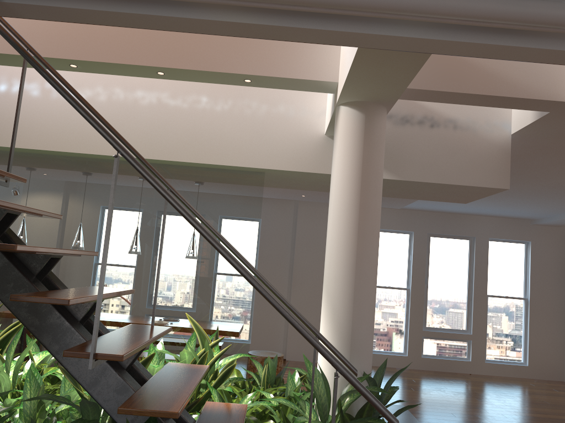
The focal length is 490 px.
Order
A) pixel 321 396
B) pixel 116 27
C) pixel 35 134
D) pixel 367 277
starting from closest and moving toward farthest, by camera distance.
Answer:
pixel 321 396 < pixel 367 277 < pixel 116 27 < pixel 35 134

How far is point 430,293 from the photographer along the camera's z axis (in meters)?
8.50

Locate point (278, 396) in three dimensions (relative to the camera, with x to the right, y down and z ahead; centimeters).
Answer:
(-2, 107, 283)

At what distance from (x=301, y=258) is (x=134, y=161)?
6.79 m

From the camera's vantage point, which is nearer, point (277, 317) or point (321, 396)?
point (321, 396)

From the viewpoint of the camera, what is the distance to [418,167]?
3819 millimetres

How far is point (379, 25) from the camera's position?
1.55 m

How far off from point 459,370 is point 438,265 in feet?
5.89

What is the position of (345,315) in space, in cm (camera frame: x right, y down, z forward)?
(37, 61, 287)

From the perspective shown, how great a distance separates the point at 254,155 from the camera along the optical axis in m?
3.81

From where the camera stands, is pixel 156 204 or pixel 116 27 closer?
pixel 116 27

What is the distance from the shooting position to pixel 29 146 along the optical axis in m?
3.78

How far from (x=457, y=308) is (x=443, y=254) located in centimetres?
96

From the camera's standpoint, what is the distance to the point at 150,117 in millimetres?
3827

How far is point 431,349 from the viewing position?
330 inches

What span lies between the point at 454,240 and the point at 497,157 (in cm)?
504

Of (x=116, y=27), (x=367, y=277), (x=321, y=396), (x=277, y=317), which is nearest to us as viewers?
(x=321, y=396)

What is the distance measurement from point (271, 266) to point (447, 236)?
314 cm

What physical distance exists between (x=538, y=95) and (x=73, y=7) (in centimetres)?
277

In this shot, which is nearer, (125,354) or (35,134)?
(125,354)

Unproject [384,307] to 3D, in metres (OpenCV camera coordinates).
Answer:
(1.77, 1.66, 8.46)

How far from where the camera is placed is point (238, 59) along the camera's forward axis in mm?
3099

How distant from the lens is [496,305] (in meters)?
8.49
